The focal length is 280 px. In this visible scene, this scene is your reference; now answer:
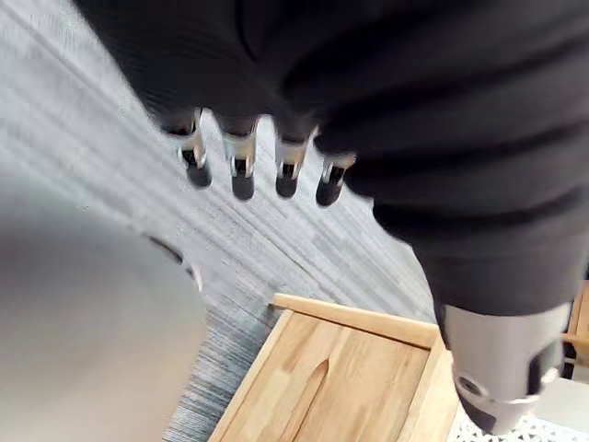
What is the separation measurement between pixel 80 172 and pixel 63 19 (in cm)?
26.2

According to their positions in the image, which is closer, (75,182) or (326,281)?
(75,182)

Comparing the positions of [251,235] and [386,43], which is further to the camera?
[251,235]

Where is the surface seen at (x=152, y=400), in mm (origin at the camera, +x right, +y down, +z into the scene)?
(-51, 58, 95)

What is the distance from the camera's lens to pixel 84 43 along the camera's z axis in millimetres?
483

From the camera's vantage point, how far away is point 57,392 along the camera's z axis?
73 millimetres

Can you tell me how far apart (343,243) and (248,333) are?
0.346m

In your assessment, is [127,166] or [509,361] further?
[127,166]

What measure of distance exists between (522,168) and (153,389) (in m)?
0.120

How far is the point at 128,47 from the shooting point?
0.064 metres

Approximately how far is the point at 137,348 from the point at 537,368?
0.150m

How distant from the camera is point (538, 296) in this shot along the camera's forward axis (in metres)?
0.083

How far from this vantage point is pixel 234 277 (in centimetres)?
62.0

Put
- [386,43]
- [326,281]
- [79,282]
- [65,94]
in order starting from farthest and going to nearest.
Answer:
[326,281], [65,94], [79,282], [386,43]

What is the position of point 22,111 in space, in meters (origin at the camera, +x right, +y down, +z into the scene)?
(-0.452, -0.191, 0.442)

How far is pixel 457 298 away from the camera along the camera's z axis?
0.321 feet

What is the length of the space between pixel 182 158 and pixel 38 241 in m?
0.087

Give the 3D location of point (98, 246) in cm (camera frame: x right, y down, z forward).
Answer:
(-7.1, 0.6, 9.7)

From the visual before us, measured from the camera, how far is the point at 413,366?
33.2 cm

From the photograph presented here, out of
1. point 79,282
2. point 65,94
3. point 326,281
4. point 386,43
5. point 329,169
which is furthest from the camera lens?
point 326,281

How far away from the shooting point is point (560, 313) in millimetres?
90

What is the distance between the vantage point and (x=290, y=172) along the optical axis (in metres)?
0.166

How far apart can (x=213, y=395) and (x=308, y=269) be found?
0.348 metres
